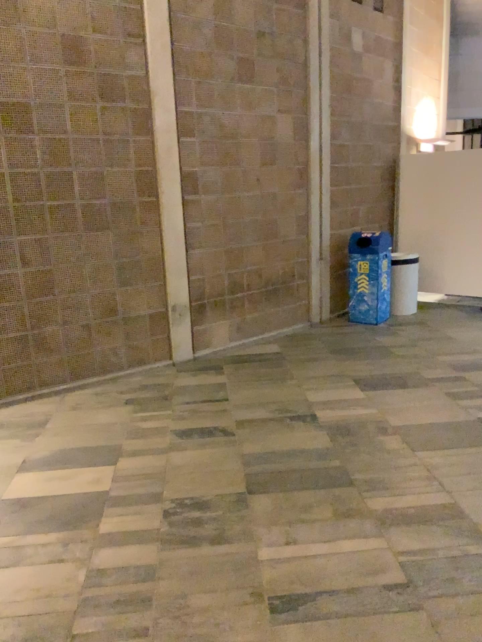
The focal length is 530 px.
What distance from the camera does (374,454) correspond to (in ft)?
10.6

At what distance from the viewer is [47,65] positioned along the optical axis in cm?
403

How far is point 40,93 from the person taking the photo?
4.04m

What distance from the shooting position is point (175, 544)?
8.20 feet

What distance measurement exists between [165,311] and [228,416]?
56.7 inches

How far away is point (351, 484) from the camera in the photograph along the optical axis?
293 centimetres

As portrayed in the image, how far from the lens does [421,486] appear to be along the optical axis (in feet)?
9.37

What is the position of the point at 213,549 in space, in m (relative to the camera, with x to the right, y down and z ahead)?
(-0.12, 1.08, 2.45)

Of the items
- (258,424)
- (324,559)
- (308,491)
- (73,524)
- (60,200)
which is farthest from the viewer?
(60,200)

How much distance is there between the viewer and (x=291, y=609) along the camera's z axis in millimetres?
2082

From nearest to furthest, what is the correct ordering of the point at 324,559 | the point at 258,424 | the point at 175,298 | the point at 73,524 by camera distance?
the point at 324,559, the point at 73,524, the point at 258,424, the point at 175,298

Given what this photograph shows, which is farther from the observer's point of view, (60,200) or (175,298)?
(175,298)

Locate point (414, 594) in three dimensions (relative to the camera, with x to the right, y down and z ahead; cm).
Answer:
(70, 113, 214)

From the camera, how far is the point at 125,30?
432cm

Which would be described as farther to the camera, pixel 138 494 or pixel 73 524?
pixel 138 494

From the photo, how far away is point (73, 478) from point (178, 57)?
3.59 metres

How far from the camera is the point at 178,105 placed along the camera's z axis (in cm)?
473

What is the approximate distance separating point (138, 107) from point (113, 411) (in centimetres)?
253

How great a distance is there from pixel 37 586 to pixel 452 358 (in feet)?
12.4

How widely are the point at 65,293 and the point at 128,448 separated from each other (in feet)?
5.26

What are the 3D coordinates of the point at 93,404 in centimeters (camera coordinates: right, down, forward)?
(-116, 71, 422)

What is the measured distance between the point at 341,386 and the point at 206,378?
45.9 inches

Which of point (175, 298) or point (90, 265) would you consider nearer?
point (90, 265)
